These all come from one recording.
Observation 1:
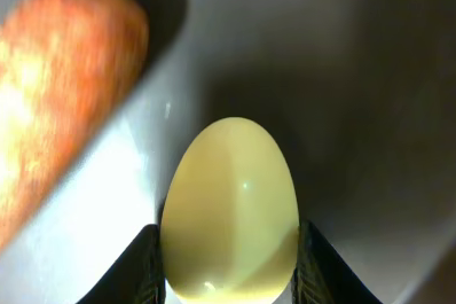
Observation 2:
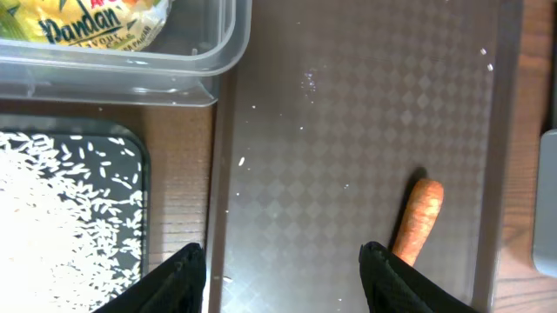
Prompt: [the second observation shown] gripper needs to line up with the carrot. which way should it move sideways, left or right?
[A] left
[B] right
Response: B

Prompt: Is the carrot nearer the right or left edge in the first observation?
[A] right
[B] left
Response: B

